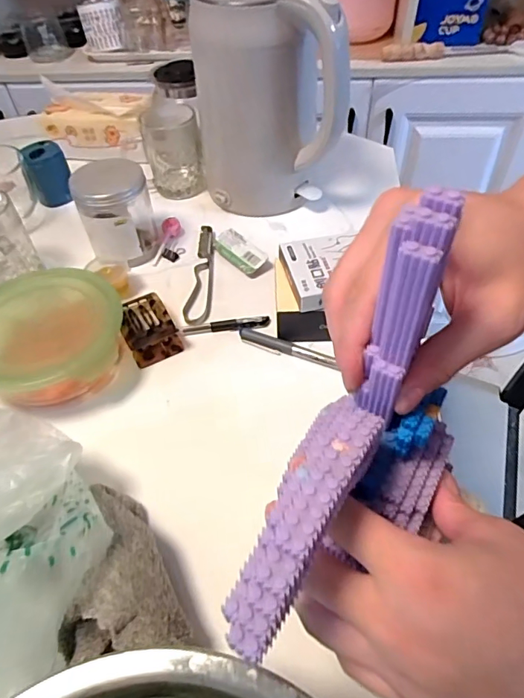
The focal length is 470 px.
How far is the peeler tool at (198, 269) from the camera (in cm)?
55.7
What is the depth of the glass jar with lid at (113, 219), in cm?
55.5
